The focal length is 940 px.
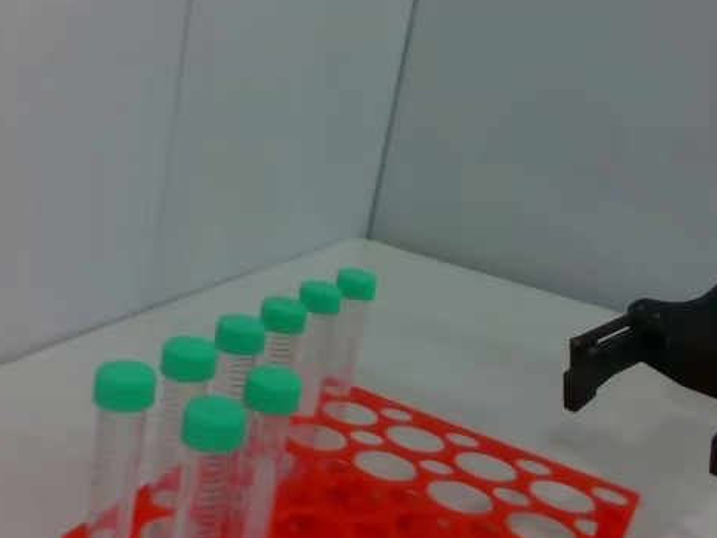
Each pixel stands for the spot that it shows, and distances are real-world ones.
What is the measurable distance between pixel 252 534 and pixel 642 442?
371 millimetres

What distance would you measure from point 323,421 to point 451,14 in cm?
57.4

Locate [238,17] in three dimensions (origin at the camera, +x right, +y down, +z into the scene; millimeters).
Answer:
(-87, -182, 675)

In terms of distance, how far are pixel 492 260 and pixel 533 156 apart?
0.369ft

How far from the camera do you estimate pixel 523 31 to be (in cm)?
90.0

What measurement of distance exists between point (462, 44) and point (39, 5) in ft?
1.658

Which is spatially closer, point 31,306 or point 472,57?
point 31,306

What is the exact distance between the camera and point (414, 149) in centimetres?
96.5

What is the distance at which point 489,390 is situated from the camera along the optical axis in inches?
26.55

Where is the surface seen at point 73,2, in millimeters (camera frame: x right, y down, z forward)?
(-163, -153, 529)

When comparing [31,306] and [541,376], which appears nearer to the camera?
[31,306]

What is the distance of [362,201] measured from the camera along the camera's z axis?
38.21 inches

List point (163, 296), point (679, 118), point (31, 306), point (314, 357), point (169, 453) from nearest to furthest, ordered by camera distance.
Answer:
point (169, 453) < point (314, 357) < point (31, 306) < point (163, 296) < point (679, 118)

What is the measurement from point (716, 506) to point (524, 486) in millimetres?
200

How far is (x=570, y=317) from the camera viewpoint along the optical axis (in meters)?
0.874

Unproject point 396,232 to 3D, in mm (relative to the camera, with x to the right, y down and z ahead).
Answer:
(40, -38, 991)

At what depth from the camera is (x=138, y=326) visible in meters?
0.656

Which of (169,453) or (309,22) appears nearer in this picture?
(169,453)

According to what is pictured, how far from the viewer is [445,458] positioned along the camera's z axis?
0.445 meters

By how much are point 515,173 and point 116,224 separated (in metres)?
0.443

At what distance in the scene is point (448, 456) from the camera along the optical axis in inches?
17.61

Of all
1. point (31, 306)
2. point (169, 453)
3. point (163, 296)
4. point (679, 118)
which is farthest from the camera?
point (679, 118)

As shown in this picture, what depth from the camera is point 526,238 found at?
94.0cm
